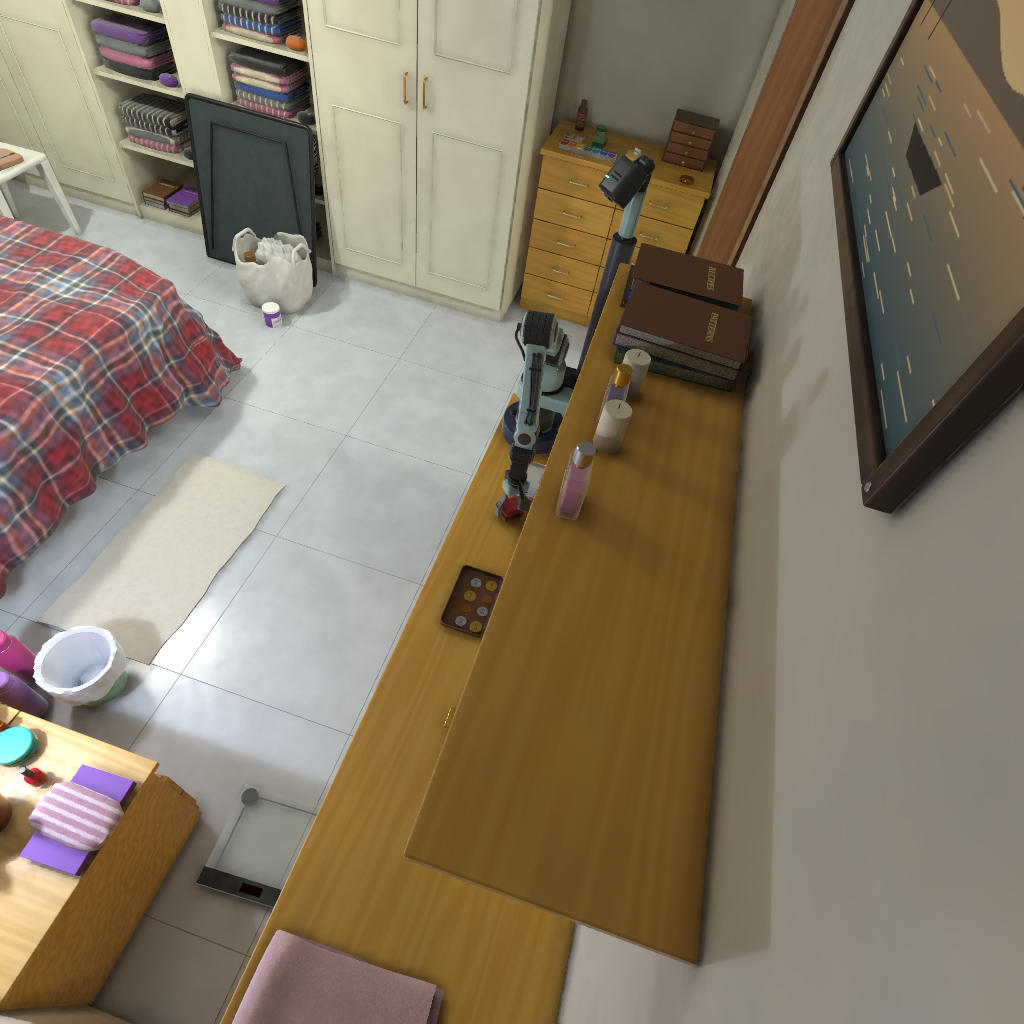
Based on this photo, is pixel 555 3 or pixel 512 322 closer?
pixel 555 3

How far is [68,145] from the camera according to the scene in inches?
134.05

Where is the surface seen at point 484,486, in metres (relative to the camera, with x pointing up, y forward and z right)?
(0.065, 1.561, -0.071)

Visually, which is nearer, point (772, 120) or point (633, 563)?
point (633, 563)

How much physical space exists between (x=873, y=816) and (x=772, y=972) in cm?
14.6

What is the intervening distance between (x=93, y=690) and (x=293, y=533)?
2.788 ft

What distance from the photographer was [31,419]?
198.1 cm

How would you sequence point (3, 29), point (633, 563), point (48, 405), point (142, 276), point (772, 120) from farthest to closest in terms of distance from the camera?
point (3, 29)
point (142, 276)
point (772, 120)
point (48, 405)
point (633, 563)

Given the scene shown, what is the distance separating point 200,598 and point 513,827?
1989mm

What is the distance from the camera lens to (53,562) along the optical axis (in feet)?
7.30

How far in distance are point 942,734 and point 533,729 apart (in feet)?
1.24

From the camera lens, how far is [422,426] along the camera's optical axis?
2891 mm

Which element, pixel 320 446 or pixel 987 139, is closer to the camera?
pixel 987 139

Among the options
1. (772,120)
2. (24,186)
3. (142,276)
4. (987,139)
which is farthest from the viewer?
(24,186)

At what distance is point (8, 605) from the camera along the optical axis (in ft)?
6.91

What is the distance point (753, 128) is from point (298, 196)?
2.19 metres

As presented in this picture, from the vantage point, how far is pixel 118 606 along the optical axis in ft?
7.05

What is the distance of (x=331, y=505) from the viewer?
254.2 cm

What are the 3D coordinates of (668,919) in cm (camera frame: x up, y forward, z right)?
(-36.0, 53.7, 13.8)

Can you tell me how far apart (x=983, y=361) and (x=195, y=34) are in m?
3.63

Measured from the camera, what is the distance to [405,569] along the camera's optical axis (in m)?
2.40

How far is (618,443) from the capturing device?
0.87 meters

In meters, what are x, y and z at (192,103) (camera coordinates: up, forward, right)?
(2.008, 2.992, -1.570)
